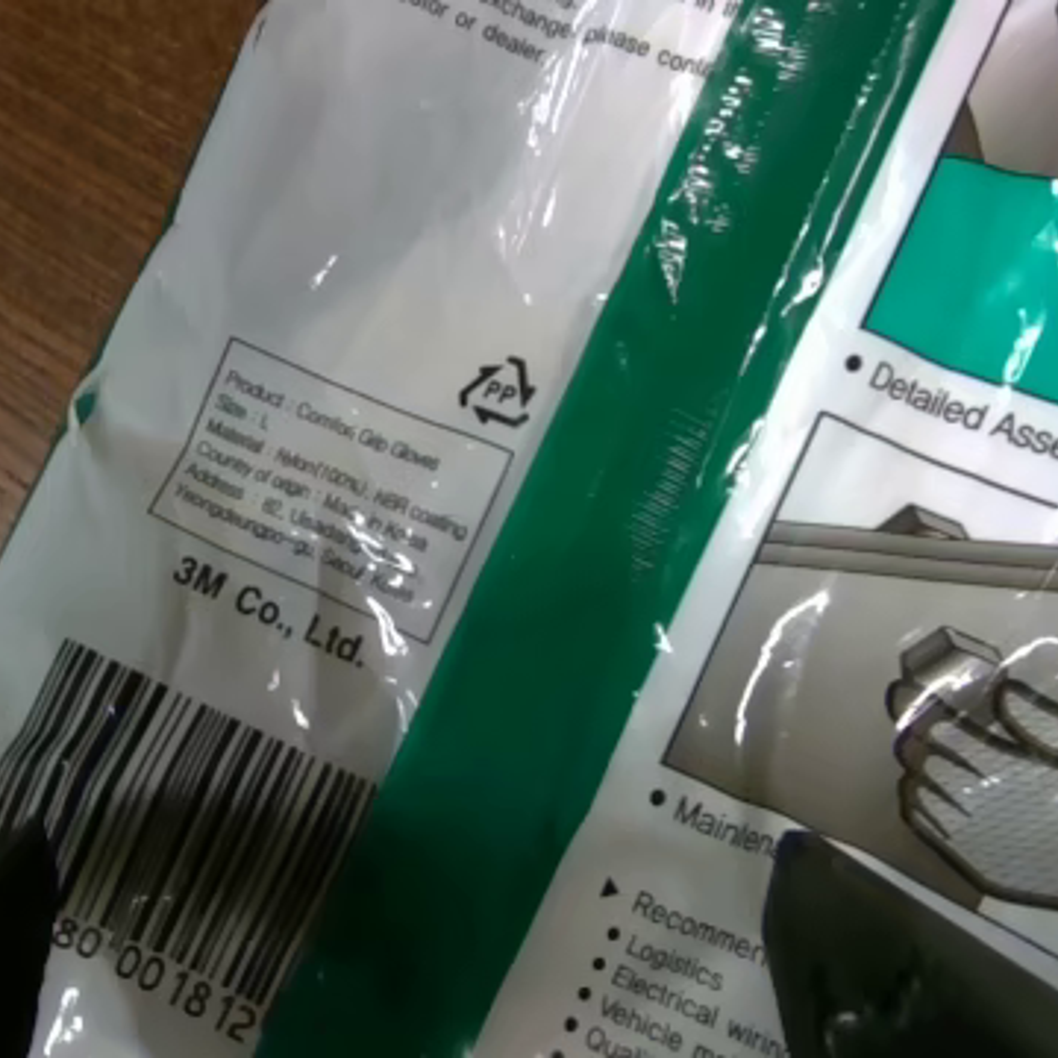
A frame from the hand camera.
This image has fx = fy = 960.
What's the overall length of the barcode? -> Roughly 0.039 metres.
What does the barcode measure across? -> Roughly 0.028 metres.
